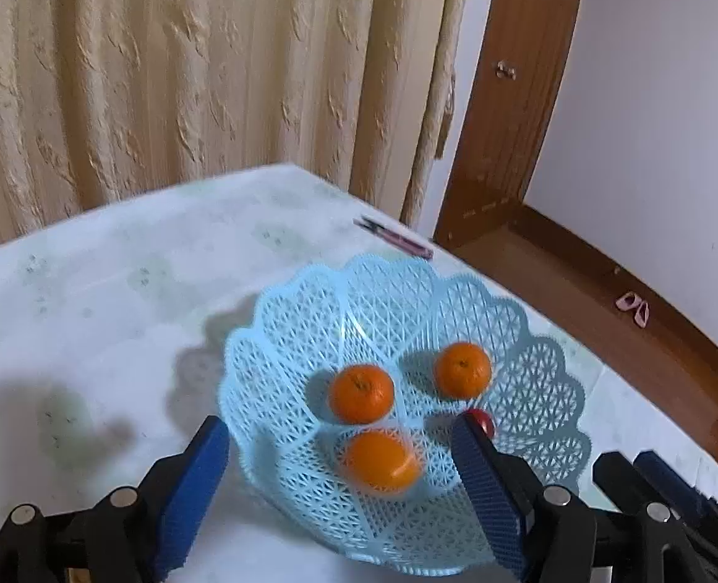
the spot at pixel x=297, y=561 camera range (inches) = 6
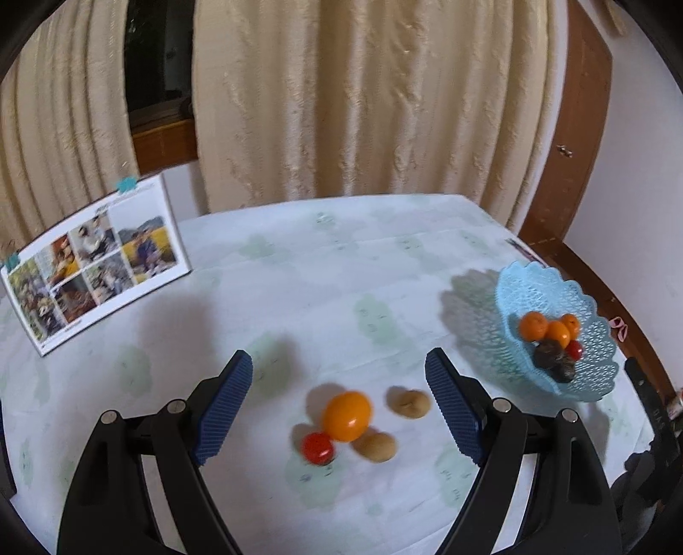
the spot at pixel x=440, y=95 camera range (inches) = 24
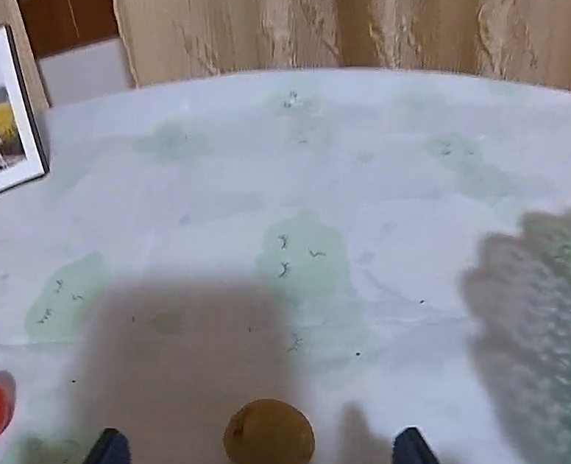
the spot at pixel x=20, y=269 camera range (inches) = 9
